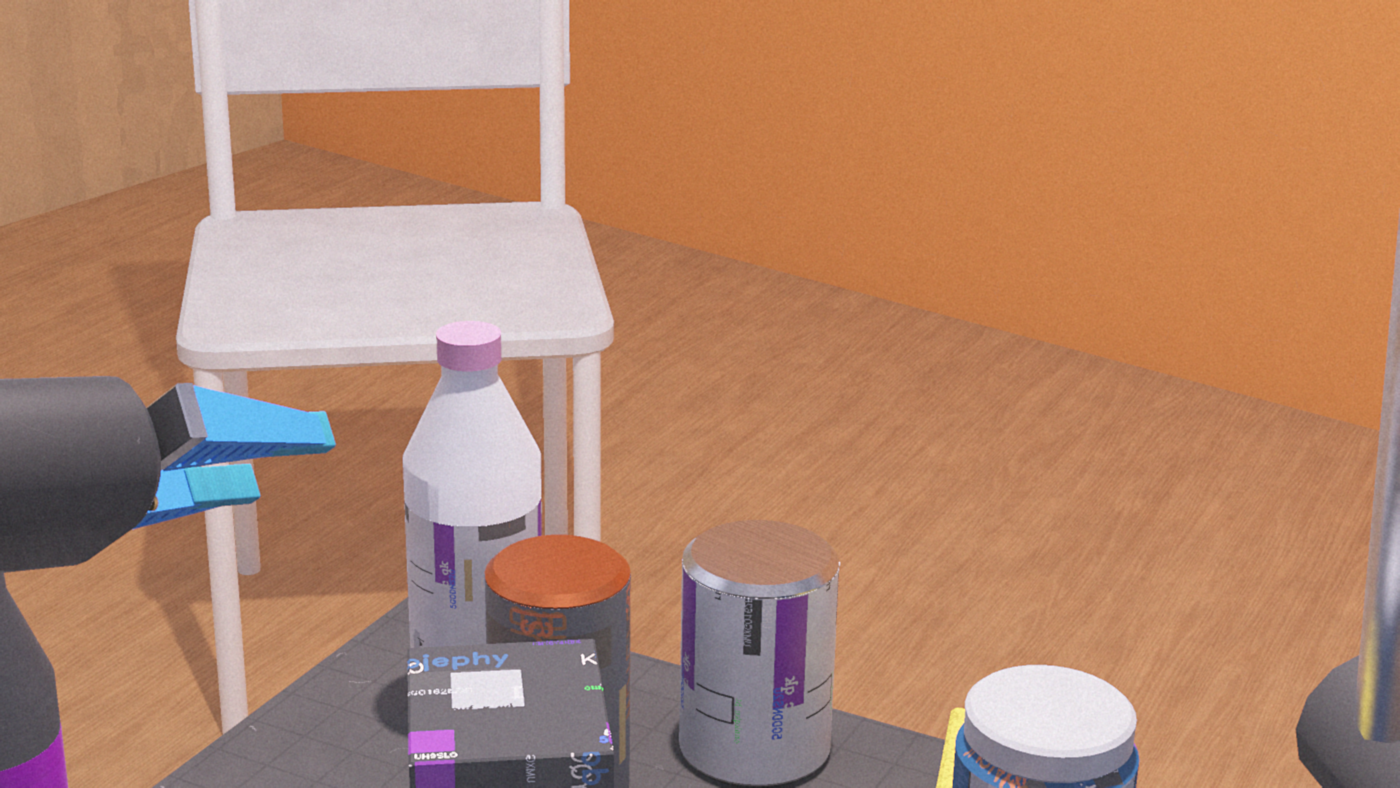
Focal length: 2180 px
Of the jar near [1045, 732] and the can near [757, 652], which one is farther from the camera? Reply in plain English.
The can is more distant.
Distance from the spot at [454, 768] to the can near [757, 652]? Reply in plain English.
I'd say 31.9 cm.
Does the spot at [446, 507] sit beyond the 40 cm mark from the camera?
Yes.
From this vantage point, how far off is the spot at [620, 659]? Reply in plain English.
Somewhere near 98.8 cm.
